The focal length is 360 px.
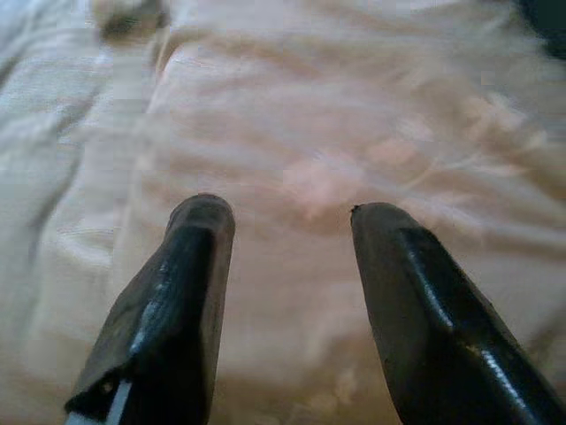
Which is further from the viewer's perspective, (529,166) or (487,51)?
(487,51)

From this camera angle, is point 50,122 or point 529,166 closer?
point 529,166

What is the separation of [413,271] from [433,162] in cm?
20.2

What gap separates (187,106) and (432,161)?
195 millimetres

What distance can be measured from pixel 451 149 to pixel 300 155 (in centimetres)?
10.7

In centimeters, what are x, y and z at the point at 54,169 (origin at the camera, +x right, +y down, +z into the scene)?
(-25.9, -4.7, 40.6)

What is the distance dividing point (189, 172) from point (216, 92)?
0.084m

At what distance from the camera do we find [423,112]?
26.6cm

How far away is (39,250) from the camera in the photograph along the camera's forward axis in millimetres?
348

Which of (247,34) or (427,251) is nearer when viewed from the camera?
(427,251)

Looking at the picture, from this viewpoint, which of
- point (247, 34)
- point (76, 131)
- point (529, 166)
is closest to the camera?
point (529, 166)

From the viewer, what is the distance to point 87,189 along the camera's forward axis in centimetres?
38.7

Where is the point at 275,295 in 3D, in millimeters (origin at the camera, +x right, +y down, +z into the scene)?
(-3, 51, 212)

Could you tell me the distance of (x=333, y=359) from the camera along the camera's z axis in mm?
196

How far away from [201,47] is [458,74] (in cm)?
23.2

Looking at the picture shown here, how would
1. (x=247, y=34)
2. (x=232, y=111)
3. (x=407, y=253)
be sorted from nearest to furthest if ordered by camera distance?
1. (x=407, y=253)
2. (x=232, y=111)
3. (x=247, y=34)

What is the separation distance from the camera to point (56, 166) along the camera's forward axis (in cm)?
40.9

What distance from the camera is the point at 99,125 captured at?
443 millimetres

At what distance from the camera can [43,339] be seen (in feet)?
1.000

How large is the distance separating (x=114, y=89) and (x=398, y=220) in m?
0.498

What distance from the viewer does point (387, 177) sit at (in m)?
0.240

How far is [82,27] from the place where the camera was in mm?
549

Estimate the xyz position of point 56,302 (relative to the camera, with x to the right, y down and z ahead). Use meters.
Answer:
(-0.202, 0.083, 0.319)
